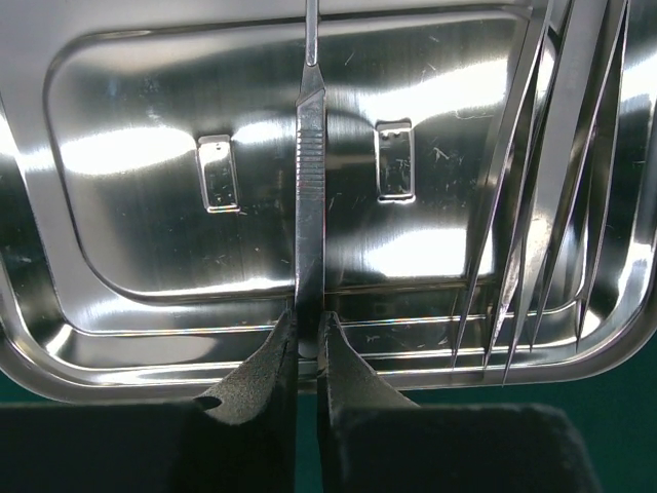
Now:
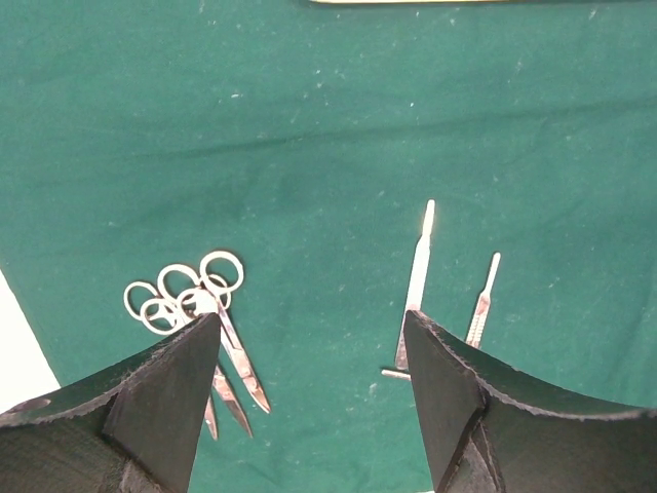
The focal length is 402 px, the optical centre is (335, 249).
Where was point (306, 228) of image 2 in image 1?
out of view
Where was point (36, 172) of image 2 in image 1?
out of view
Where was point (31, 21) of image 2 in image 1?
out of view
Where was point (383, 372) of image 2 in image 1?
out of view
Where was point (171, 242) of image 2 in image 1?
out of view
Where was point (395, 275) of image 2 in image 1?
out of view
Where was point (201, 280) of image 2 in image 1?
out of view
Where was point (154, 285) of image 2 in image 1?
out of view
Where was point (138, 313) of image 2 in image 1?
out of view
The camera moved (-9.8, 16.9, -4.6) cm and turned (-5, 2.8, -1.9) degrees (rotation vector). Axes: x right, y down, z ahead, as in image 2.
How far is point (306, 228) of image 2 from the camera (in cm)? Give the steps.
Match in image 1: out of view, so can't triangulate
Depth by eye: about 24.9 cm
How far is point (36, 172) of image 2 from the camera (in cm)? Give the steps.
Match in image 1: out of view, so can't triangulate
Depth by eye: about 23.2 cm
